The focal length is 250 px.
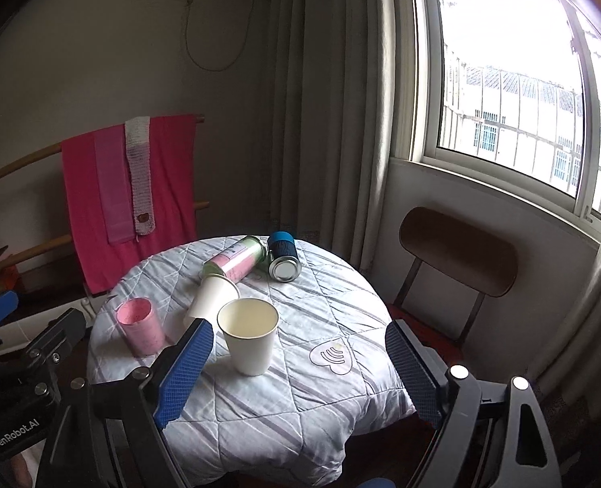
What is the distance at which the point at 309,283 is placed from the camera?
49.5 cm

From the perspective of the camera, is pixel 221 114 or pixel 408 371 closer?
pixel 408 371

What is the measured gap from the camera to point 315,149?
114.3 centimetres

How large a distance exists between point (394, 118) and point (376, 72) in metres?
0.201

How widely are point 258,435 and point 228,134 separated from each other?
5.148ft

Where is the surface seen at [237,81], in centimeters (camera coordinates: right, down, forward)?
(-39.9, -105.6, 131.9)

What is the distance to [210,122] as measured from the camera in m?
1.331

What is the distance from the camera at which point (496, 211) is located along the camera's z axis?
61.8cm

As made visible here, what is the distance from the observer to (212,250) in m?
0.604

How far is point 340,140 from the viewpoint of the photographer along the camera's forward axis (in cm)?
97.4

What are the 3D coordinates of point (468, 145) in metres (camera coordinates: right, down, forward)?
(0.684, -0.410, 0.785)

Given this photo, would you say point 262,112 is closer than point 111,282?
No

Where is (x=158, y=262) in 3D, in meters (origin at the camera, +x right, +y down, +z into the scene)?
(-0.345, 0.041, 0.532)

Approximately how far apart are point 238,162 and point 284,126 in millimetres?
455

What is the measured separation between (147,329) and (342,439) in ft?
0.991

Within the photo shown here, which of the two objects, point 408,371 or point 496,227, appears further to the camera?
point 496,227

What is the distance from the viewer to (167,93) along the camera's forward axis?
3.620 feet

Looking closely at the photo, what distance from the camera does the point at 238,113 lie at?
1.413m

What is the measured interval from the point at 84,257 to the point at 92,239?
10.2 cm

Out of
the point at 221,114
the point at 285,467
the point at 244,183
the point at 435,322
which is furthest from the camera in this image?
the point at 244,183

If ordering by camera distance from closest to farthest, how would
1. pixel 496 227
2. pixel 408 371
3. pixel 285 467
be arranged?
pixel 408 371 < pixel 285 467 < pixel 496 227

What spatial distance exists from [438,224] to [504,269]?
0.892ft

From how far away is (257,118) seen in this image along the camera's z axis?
4.924 ft
